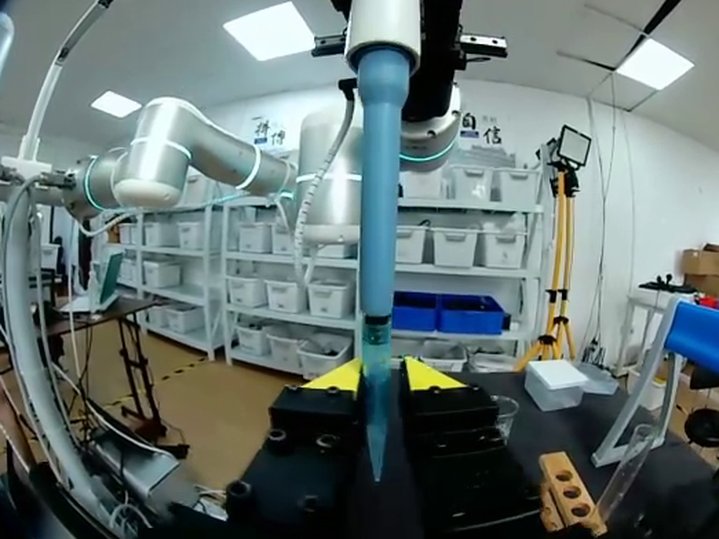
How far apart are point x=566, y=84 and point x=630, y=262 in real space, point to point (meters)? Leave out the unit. 1.779
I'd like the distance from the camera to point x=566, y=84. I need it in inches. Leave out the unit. 67.5
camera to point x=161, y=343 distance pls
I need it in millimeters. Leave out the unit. 2425
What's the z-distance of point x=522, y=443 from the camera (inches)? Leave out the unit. 14.7
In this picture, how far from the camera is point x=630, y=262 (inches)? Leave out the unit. 72.5
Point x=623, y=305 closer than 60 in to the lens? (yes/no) No
